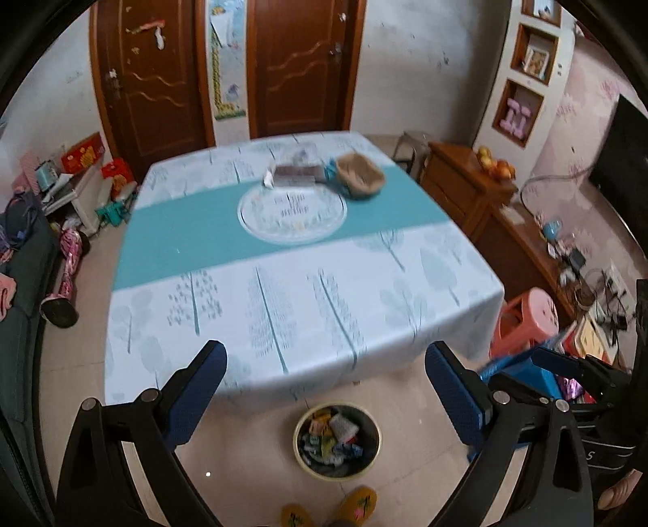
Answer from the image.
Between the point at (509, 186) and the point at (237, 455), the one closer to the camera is the point at (237, 455).
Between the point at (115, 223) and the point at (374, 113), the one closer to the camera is the point at (115, 223).
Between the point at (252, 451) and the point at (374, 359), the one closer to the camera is the point at (374, 359).
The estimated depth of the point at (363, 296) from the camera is 34 centimetres.
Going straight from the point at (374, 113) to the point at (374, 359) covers 241 centimetres.
